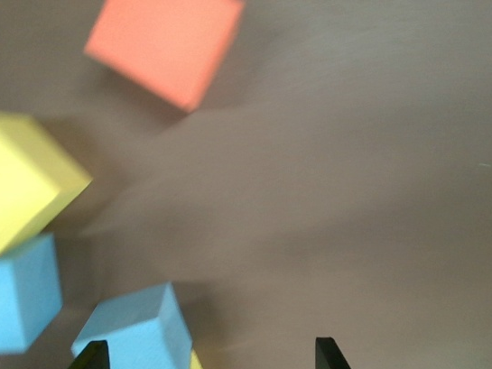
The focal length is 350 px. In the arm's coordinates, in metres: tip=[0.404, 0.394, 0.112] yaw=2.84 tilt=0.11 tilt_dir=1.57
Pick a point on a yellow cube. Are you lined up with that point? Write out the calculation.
Yellow cube: pixel (10, 178)
Going straight down, the gripper lands at: (216, 261)
Offset right in the picture ≈ -0.112 m
Offset up in the picture ≈ 0.074 m
Picture right, in the arm's axes = (cos(yaw), sin(yaw)) = (cos(2.84), sin(2.84)) = (-0.955, 0.297)
Picture up, in the arm's axes = (-sin(yaw), cos(yaw)) = (-0.297, -0.955)
Move = offset right × picture right + offset up × picture up = -0.112 × (-0.955, 0.297) + 0.074 × (-0.297, -0.955) = (0.085, -0.104) m
Goal = tip + move = (0.404, 0.394) + (0.085, -0.104) = (0.489, 0.290) m
Length of the move = √(0.085² + (-0.104)²) = 0.134 m
Lined up (within 0.02 m)? 0.134 ≥ 0.02, so no
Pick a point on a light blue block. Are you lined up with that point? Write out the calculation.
Light blue block: pixel (4, 301)
Going straight down, the gripper lands at: (216, 261)
Offset right in the picture ≈ -0.128 m
Offset up in the picture ≈ -0.001 m
Picture right, in the arm's axes = (cos(yaw), sin(yaw)) = (cos(2.84), sin(2.84)) = (-0.955, 0.297)
Picture up, in the arm's axes = (-sin(yaw), cos(yaw)) = (-0.297, -0.955)
Move = offset right × picture right + offset up × picture up = -0.128 × (-0.955, 0.297) + (-0.001) × (-0.297, -0.955) = (0.123, -0.037) m
Goal = tip + move = (0.404, 0.394) + (0.123, -0.037) = (0.527, 0.357) m
Length of the move = √(0.123² + (-0.037)²) = 0.128 m
Lined up (within 0.02 m)? 0.128 ≥ 0.02, so no
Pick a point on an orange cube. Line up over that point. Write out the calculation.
Orange cube: pixel (168, 45)
Going straight down, the gripper lands at: (216, 261)
Offset right in the picture ≈ -0.022 m
Offset up in the picture ≈ 0.144 m
Picture right, in the arm's axes = (cos(yaw), sin(yaw)) = (cos(2.84), sin(2.84)) = (-0.955, 0.297)
Picture up, in the arm's axes = (-sin(yaw), cos(yaw)) = (-0.297, -0.955)
Move = offset right × picture right + offset up × picture up = -0.022 × (-0.955, 0.297) + 0.144 × (-0.297, -0.955) = (-0.022, -0.144) m
Goal = tip + move = (0.404, 0.394) + (-0.022, -0.144) = (0.382, 0.250) m
Length of the move = √((-0.022)² + (-0.144)²) = 0.146 m
Lined up before moving (within 0.02 m)? 0.146 ≥ 0.02, so no
